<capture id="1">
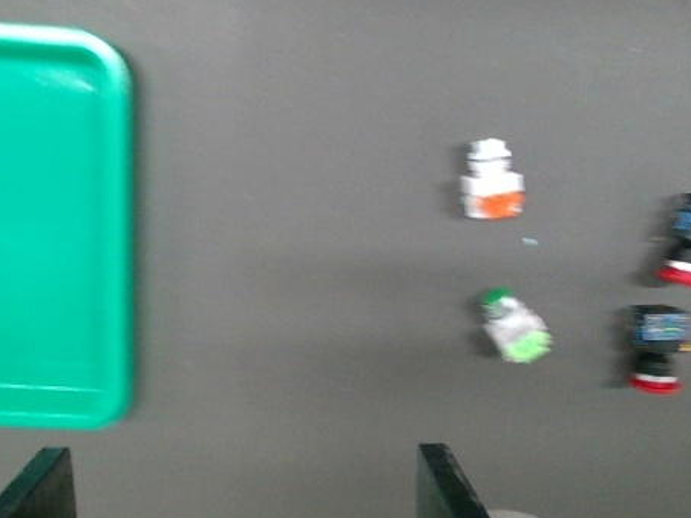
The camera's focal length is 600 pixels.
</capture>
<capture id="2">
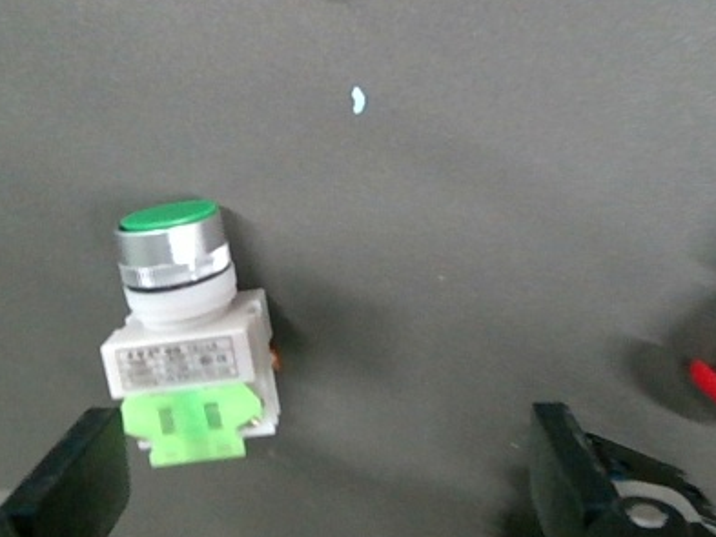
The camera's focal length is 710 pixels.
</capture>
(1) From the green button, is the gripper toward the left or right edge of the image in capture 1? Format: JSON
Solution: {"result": "left"}
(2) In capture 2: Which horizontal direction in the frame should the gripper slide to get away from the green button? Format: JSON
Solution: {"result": "right"}
